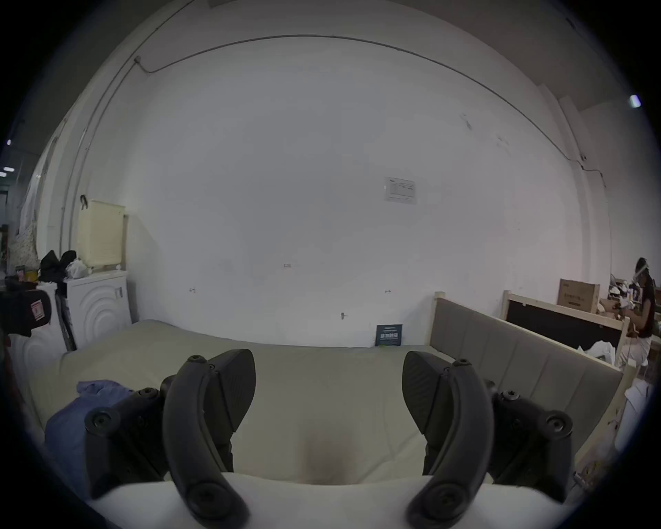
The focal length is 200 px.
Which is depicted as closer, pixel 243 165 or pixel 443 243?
pixel 243 165

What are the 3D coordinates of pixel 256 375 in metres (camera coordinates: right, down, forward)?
(-0.318, 0.479, 0.721)

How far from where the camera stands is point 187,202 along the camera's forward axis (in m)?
1.03

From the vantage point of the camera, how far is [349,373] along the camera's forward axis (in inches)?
32.01

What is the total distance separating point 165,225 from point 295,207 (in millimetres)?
948

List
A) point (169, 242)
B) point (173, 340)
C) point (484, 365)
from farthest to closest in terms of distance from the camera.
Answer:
1. point (169, 242)
2. point (173, 340)
3. point (484, 365)

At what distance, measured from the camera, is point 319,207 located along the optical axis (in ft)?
3.60

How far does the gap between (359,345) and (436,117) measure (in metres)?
1.78

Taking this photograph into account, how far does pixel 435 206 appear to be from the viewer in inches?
45.18

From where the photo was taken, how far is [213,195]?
104.9 centimetres

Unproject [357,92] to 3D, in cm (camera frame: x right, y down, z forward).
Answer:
(19.9, -125.5, 105.6)

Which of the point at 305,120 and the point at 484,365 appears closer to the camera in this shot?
the point at 484,365

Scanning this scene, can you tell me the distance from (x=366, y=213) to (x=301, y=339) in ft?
2.79

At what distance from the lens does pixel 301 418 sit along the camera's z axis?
508 millimetres

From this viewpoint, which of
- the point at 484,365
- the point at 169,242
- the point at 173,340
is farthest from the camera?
the point at 169,242

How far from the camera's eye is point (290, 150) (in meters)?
1.06

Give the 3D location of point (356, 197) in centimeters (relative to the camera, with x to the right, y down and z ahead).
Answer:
(15.1, -40.1, 110.9)

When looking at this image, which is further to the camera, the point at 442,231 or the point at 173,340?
the point at 442,231

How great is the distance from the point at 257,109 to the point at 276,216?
2.755 ft

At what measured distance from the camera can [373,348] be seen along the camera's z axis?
111.4 centimetres

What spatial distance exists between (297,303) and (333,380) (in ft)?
1.64

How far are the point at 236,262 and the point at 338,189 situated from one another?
0.74 m

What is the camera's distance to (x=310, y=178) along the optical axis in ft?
3.56
